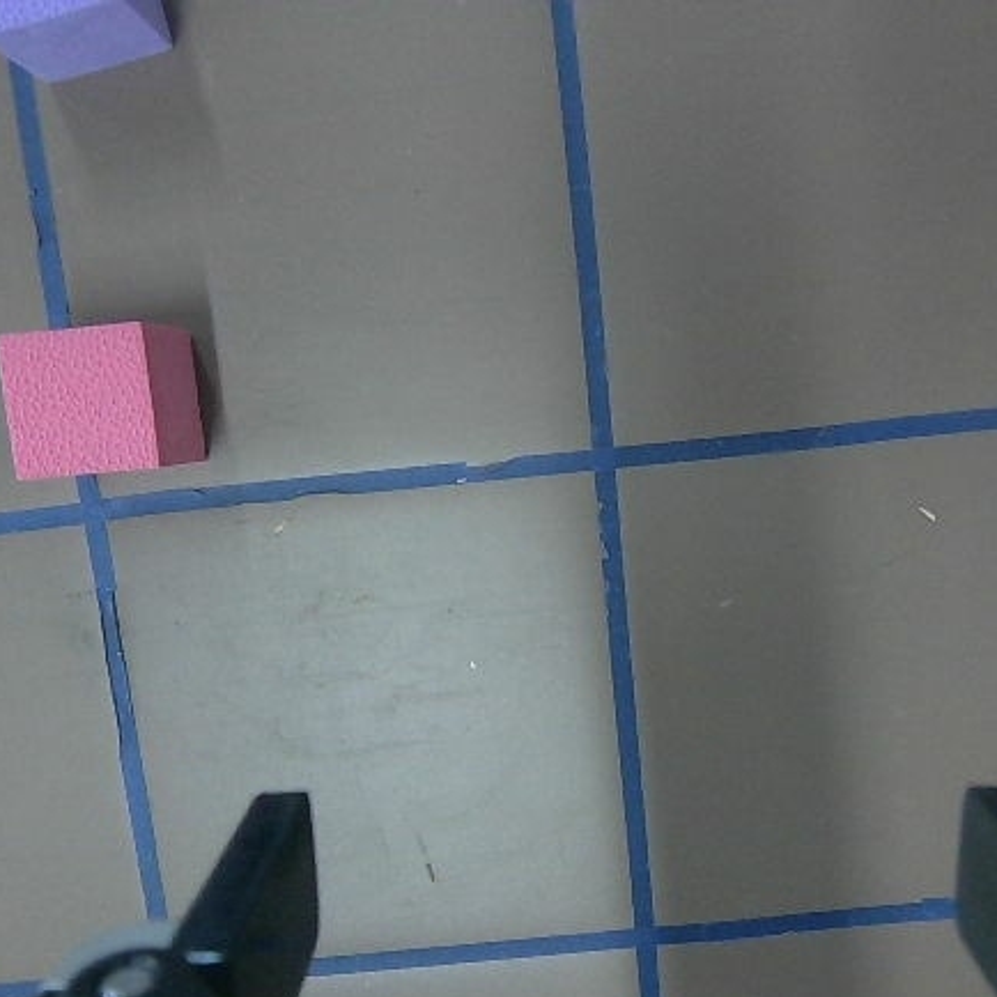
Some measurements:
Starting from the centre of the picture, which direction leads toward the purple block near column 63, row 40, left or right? left
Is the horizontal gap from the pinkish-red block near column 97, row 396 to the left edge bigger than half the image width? no
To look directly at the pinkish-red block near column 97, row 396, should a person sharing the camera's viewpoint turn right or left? left
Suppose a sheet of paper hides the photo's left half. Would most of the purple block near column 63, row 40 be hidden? yes
